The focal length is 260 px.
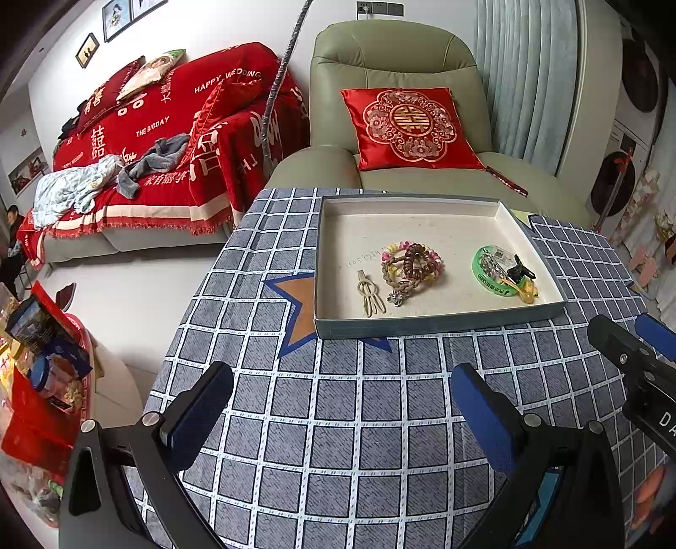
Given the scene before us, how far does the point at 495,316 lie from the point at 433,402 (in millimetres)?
104

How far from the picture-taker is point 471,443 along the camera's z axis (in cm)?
17.4

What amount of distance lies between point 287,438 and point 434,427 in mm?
124

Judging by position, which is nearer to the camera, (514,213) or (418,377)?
(418,377)

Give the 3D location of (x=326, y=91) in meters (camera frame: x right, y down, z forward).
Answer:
(-0.055, -0.766, 0.800)

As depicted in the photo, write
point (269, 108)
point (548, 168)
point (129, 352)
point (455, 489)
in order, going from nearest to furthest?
point (455, 489)
point (269, 108)
point (548, 168)
point (129, 352)

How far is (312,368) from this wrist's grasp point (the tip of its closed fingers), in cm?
11.1

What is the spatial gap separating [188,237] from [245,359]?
3.086 feet

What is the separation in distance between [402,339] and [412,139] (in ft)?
2.29

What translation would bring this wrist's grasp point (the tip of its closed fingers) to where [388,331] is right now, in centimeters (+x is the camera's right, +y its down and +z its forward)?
(4.4, 0.5, 10.7)

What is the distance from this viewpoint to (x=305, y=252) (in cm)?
33.2

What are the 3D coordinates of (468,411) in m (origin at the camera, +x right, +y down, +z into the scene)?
(0.047, 0.045, 0.080)

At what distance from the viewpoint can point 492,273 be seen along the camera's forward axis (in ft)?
0.91

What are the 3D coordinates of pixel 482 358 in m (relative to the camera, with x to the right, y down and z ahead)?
(0.140, 0.069, 0.225)

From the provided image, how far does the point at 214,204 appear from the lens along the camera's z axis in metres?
0.77

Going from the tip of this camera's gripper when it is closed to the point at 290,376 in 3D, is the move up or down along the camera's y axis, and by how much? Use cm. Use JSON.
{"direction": "down", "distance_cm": 4.6}

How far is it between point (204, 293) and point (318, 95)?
93.8 centimetres

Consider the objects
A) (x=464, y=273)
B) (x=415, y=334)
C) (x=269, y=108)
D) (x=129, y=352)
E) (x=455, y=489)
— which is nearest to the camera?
(x=455, y=489)

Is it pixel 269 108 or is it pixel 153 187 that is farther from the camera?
pixel 153 187

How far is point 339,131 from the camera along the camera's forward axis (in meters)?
0.87

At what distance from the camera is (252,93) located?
845mm

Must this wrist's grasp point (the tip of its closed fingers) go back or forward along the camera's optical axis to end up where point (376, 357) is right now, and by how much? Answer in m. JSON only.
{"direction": "forward", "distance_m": 0.105}

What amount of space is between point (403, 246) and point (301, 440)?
0.810 feet

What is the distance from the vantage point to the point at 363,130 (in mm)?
731

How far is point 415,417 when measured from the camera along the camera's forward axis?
7.70 inches

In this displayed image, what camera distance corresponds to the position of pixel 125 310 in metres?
0.97

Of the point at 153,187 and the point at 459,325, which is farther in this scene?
the point at 153,187
